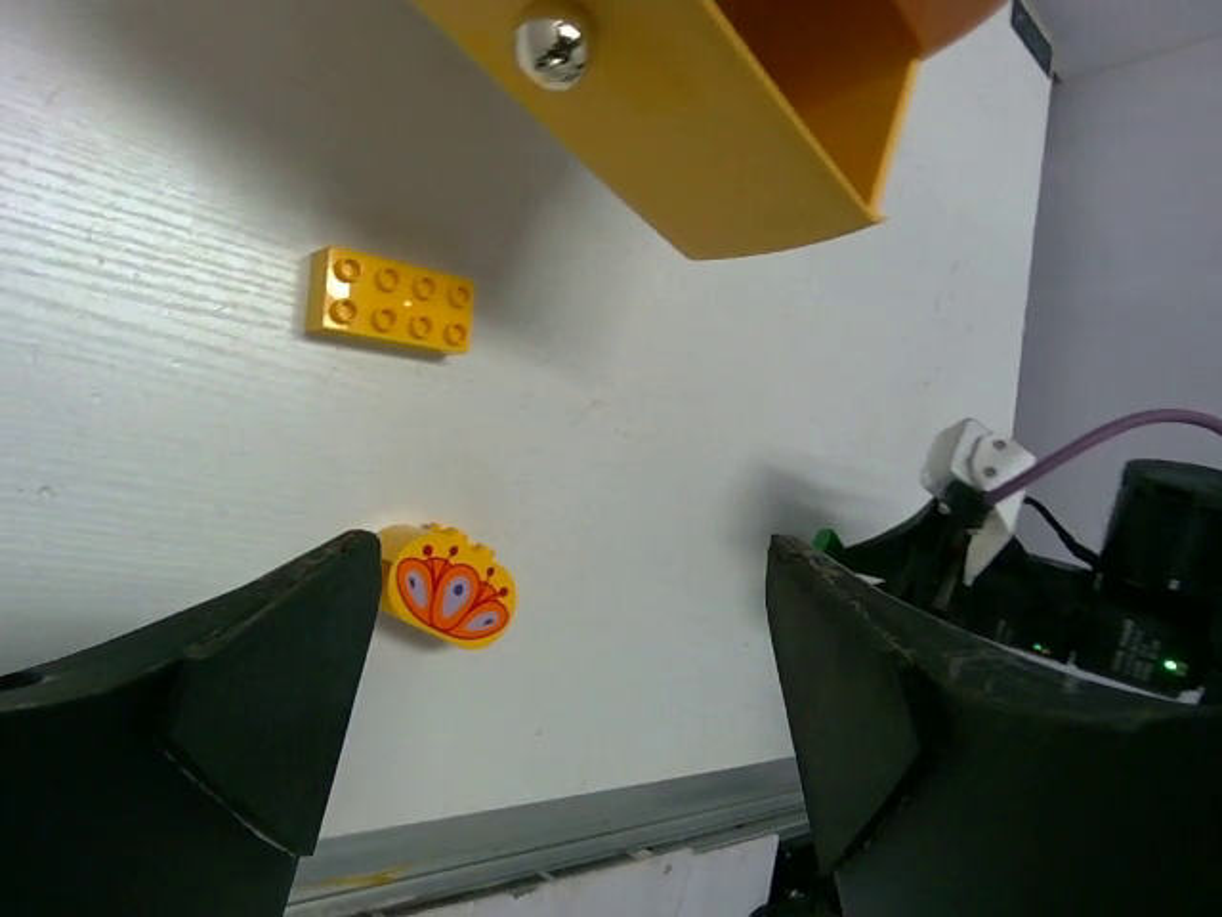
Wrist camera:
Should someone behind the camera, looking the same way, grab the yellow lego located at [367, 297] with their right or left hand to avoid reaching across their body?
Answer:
Left.
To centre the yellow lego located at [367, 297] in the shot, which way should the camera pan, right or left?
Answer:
Left.
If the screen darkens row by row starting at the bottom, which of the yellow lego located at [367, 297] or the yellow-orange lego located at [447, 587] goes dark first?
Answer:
The yellow-orange lego.
